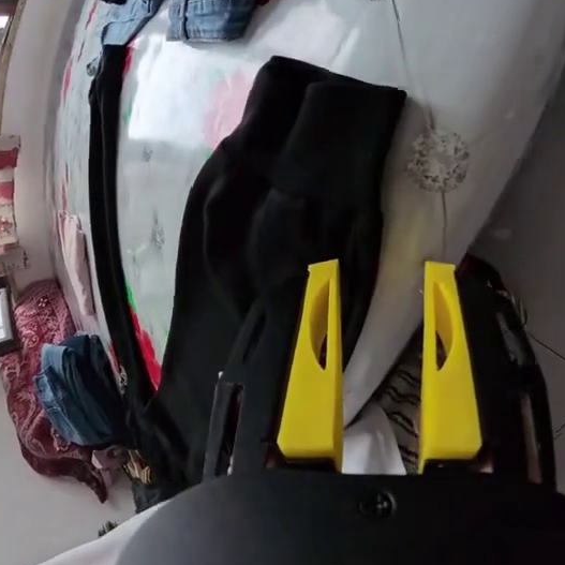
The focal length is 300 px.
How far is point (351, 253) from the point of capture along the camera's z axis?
0.566 feet

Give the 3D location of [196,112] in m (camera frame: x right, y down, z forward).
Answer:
(-0.095, -0.168, 0.280)

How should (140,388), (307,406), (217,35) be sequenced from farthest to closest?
(140,388) → (217,35) → (307,406)

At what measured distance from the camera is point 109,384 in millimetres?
1010

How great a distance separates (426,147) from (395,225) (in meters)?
0.048

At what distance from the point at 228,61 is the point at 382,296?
244 millimetres

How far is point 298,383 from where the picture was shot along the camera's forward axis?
76mm

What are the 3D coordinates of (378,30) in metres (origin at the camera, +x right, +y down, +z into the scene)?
(0.047, -0.150, 0.135)

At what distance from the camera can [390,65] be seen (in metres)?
0.138

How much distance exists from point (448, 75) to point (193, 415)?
1.680 feet

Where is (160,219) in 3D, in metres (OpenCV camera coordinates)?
(-0.158, -0.077, 0.374)

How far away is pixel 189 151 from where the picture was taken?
299 mm

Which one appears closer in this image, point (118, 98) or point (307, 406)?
point (307, 406)

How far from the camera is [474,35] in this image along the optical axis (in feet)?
0.333

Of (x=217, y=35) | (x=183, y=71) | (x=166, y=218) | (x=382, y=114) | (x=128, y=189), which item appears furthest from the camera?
(x=128, y=189)

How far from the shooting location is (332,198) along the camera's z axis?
0.558ft

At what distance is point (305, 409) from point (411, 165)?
0.453 ft

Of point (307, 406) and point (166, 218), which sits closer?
point (307, 406)

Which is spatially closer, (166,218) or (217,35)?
(217,35)

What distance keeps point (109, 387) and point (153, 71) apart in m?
1.028

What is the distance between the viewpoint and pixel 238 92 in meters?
0.231

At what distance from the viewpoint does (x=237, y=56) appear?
226 mm

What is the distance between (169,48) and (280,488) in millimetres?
445
